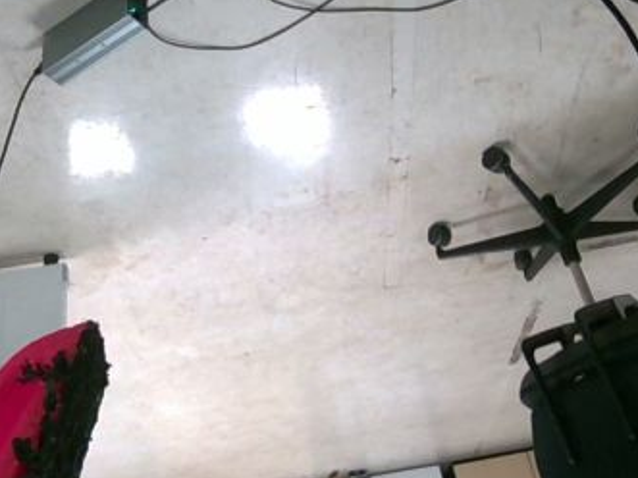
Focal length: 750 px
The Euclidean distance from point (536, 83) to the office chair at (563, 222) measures 0.46 metres.
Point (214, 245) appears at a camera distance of 2.06 metres.
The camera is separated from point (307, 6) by 1.39 metres.
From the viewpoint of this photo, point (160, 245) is 2.01 metres away.
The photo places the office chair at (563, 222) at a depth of 1.99 metres.
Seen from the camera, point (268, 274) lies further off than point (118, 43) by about 1.00 metres.
